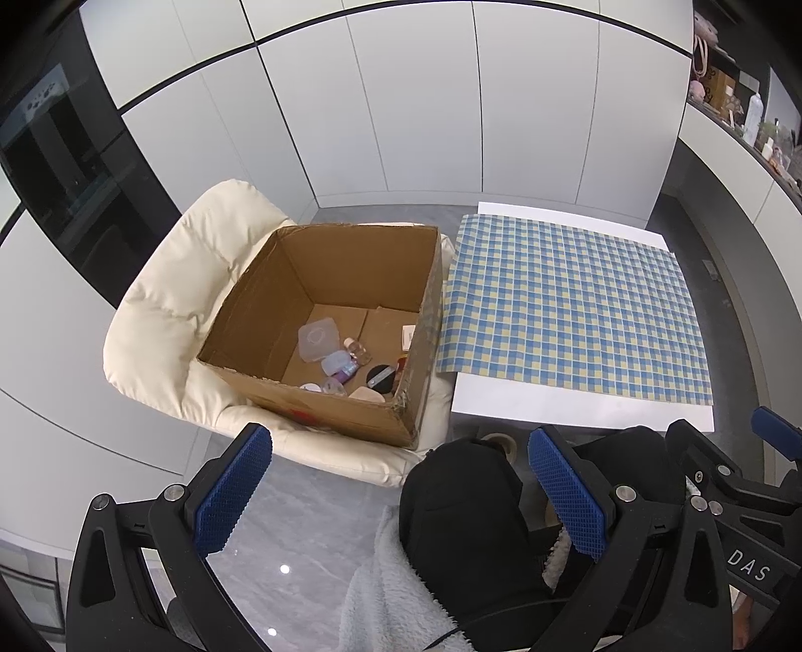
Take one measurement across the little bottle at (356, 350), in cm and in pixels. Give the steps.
Real size ≈ 6.3 cm
Edge pixels: (346, 338), (367, 363)
Apparent size = sqrt((367 - 346)^2 + (363 - 338)^2) = 33 px
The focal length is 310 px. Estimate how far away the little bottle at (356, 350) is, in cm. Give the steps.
Depth = focal length * real size / apparent size = 310 * 6.3 / 33 = 59.2 cm
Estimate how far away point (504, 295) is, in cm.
56.3
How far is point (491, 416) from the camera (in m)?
0.45
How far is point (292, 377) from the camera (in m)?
0.58
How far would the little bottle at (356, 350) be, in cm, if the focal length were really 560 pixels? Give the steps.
Depth = focal length * real size / apparent size = 560 * 6.3 / 33 = 106.9 cm
